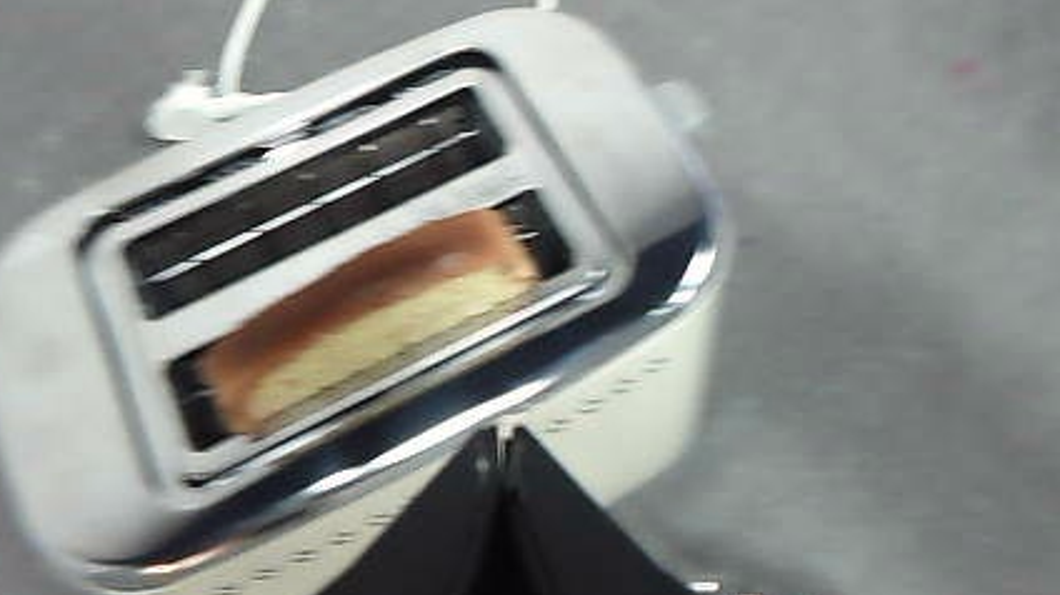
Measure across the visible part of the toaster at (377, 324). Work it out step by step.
Real size ~ 24.9 cm
Endpoints: (35, 541), (684, 131)
Size in the image = sqrt((684 - 35)**2 + (541 - 131)**2) = 768 px
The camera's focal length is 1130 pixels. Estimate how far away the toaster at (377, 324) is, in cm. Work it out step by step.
Distance = focal length * real size / size in the image = 1130 * 24.9 / 768 = 36.6 cm
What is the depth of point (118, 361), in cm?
37.3
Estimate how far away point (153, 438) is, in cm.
35.8
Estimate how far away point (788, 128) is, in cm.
61.3
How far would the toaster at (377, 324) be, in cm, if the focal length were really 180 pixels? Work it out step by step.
Distance = focal length * real size / size in the image = 180 * 24.9 / 768 = 5.8 cm
